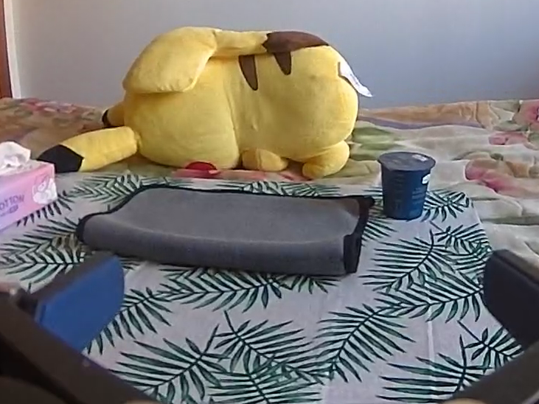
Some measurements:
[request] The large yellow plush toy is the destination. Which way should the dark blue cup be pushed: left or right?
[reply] left
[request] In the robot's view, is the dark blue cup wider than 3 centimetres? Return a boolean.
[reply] true
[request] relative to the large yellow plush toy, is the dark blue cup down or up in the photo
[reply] down
